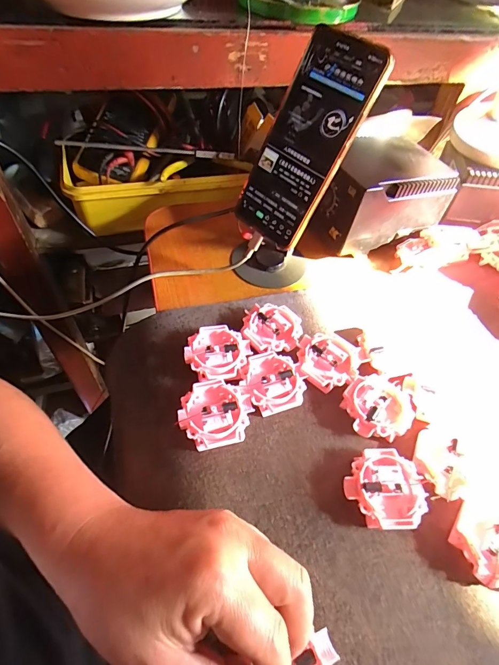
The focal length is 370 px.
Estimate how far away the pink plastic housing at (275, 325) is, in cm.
34.3
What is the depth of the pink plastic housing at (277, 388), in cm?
30.9
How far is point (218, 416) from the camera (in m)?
0.278
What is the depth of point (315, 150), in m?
0.320
